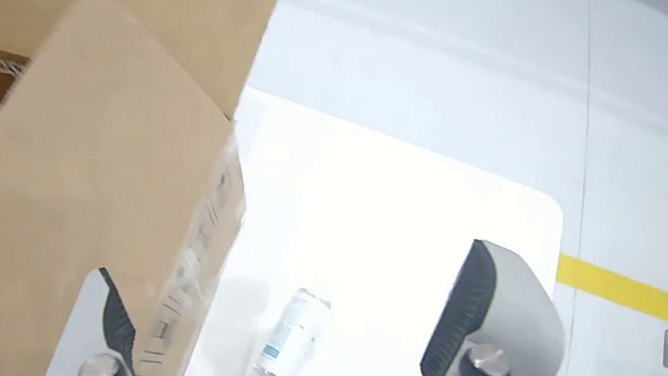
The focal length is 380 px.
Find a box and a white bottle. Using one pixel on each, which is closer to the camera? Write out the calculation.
Box: pixel (24, 7), depth ≈ 29.5 cm
White bottle: pixel (288, 347), depth ≈ 35.9 cm
Comparison: 29.5 < 35.9
Closer: box
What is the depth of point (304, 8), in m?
1.405
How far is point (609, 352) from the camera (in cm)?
106.4
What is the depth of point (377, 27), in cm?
140.9
